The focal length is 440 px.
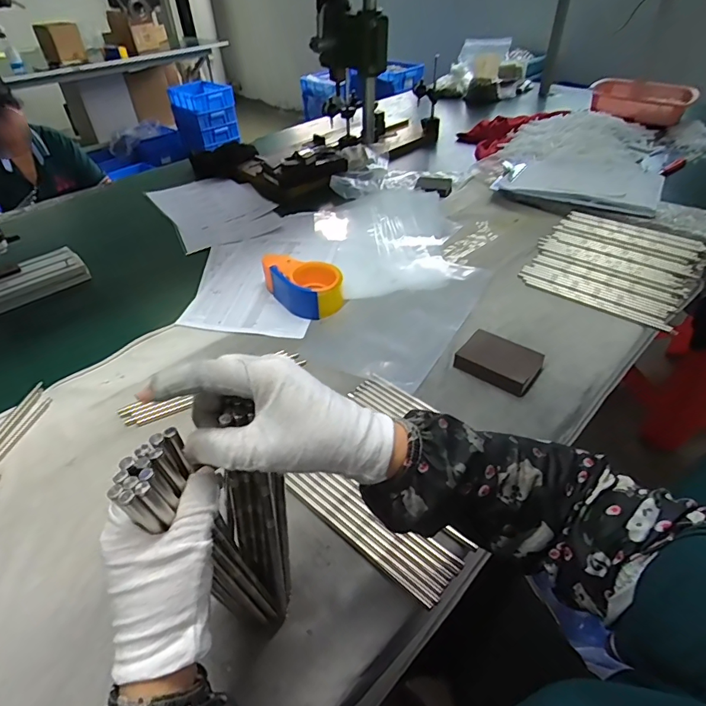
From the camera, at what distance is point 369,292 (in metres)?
0.766

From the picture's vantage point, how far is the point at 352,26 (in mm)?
1082

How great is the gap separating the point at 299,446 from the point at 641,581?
207mm

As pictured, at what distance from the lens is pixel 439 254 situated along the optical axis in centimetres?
85.0

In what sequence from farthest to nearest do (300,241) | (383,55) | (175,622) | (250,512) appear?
(383,55) → (300,241) → (250,512) → (175,622)

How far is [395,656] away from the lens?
0.367 meters

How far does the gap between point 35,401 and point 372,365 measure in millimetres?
452

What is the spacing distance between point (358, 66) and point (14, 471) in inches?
44.86

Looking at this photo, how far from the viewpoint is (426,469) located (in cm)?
26.8

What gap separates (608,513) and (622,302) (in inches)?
21.76

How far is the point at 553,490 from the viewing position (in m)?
0.288

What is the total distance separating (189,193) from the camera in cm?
112.2

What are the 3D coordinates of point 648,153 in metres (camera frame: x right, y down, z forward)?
(0.861, -0.581, 1.279)

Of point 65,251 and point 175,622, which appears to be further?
point 65,251

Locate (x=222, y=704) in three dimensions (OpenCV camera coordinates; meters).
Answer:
(-0.073, 0.196, 0.245)

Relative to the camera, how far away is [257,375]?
0.244 metres

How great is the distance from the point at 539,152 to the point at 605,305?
66.3cm

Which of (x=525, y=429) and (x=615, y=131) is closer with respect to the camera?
(x=525, y=429)

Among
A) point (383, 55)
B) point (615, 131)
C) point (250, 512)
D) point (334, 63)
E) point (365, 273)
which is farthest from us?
point (615, 131)

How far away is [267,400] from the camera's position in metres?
0.244

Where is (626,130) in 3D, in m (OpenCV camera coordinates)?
(0.847, -0.689, 1.360)

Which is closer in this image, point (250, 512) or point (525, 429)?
point (250, 512)

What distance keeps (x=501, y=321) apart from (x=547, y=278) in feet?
0.571
